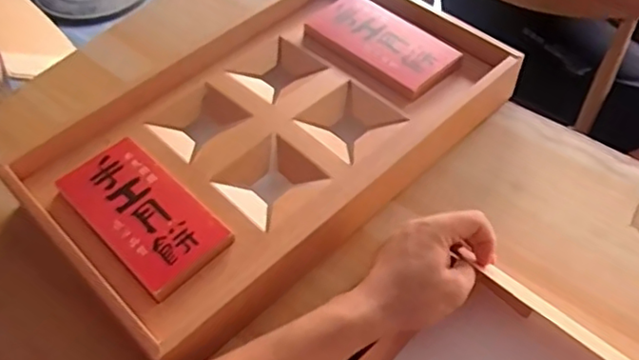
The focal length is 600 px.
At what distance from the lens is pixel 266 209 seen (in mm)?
569

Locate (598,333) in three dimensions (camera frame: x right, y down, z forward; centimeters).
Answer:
(23.3, 12.8, 50.1)

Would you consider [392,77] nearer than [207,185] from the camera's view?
No

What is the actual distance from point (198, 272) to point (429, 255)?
0.198 metres

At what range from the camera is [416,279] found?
0.468m

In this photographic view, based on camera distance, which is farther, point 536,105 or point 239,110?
point 536,105

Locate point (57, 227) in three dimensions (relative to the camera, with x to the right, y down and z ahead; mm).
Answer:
(-242, 43, 554)

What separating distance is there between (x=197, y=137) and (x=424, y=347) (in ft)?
1.031

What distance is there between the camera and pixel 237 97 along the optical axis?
651 millimetres

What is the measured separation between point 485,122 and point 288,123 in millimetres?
222

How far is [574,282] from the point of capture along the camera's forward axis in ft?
1.765

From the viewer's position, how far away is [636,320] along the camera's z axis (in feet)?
1.690

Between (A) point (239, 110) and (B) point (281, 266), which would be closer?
(B) point (281, 266)

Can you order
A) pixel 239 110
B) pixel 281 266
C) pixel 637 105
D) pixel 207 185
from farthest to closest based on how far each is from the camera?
pixel 637 105 → pixel 239 110 → pixel 207 185 → pixel 281 266

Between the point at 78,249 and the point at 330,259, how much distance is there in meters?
0.231

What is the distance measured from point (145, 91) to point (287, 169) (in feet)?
0.609

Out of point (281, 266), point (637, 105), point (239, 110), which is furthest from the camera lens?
point (637, 105)

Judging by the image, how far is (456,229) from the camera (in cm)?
49.0

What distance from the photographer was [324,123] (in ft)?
2.106

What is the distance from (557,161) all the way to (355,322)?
0.311m

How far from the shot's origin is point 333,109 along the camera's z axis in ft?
2.132

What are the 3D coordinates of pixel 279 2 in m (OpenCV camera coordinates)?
(-0.049, -0.217, 0.734)

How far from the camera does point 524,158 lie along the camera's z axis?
638 millimetres
